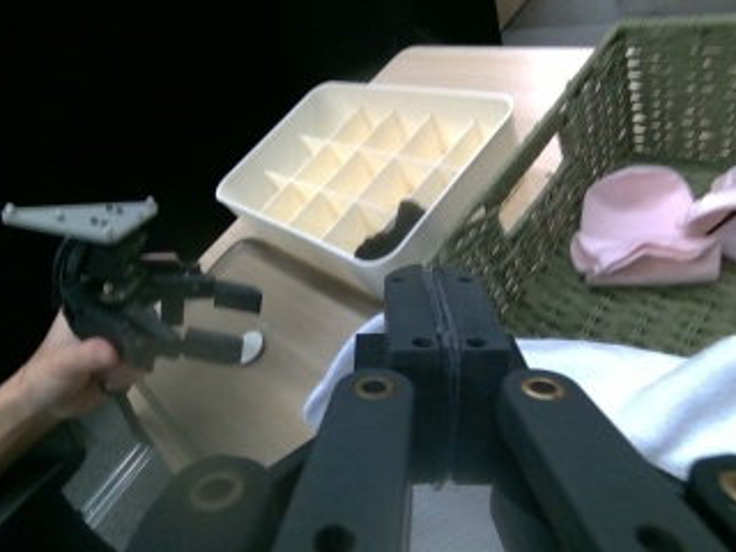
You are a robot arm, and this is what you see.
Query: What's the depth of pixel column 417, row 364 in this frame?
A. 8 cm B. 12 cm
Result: A.
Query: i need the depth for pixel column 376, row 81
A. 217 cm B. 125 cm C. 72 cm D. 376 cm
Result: C.
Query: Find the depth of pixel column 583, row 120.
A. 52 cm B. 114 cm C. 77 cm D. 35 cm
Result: D.
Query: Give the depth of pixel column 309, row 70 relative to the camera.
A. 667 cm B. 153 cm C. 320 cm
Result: B.
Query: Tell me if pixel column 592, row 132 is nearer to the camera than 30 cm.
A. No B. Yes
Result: A.
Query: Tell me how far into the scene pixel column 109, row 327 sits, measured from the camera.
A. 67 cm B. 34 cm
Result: B.
